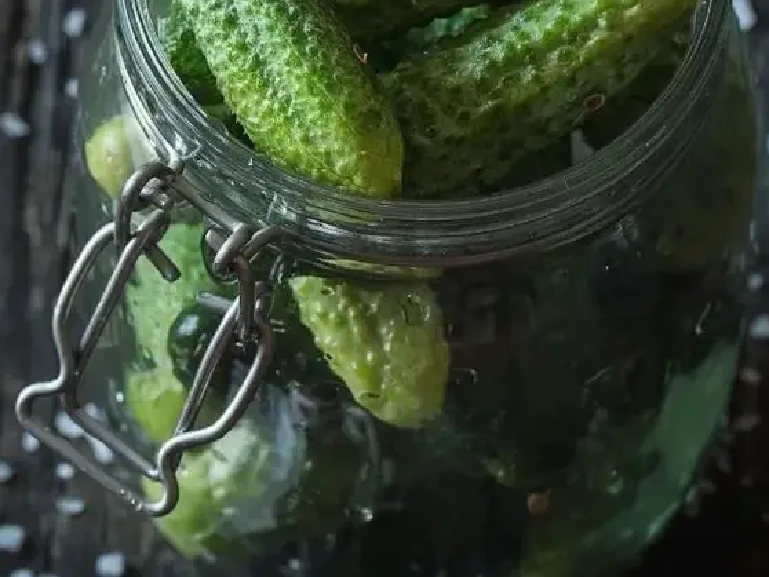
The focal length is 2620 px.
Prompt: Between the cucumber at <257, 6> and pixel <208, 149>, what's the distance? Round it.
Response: 1 in.

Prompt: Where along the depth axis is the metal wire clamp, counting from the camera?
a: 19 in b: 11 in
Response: a

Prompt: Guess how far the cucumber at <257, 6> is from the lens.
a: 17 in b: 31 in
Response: a

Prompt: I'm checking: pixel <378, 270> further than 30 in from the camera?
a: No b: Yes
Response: a

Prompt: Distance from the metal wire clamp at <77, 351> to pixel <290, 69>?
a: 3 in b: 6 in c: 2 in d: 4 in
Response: a

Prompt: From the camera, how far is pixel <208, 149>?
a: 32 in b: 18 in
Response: b

